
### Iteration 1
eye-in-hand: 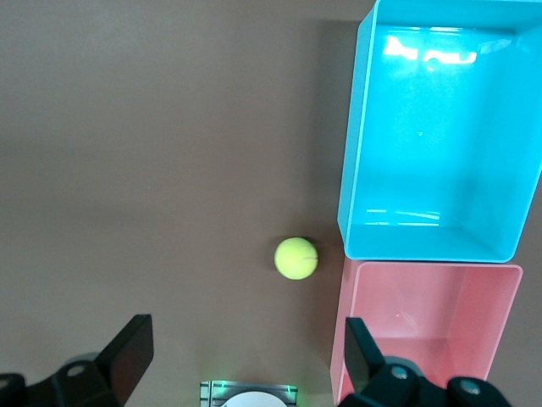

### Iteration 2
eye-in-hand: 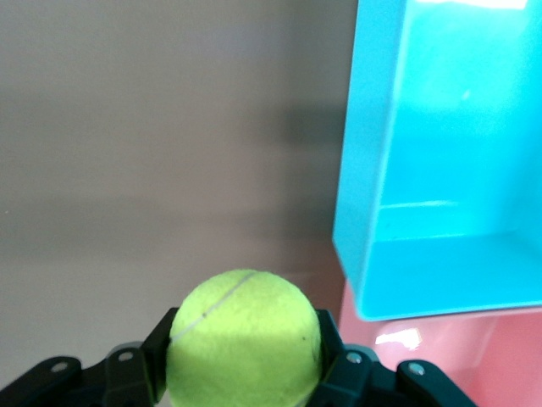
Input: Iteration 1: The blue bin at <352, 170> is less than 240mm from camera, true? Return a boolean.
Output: False
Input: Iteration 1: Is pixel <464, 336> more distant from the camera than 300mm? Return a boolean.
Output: True
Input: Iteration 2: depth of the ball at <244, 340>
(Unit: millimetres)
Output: The range from the camera to the ball at <244, 340> is 120mm.
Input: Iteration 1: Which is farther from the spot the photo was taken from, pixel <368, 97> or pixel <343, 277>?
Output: Comparing pixel <343, 277> and pixel <368, 97>, the more distant object is pixel <343, 277>.
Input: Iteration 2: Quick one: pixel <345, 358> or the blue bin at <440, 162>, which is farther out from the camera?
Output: Depth comparison of the blue bin at <440, 162> and pixel <345, 358>: the farther is the blue bin at <440, 162>.
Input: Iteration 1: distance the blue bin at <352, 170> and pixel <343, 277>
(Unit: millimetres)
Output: The distance separating the blue bin at <352, 170> and pixel <343, 277> is roughly 216mm.
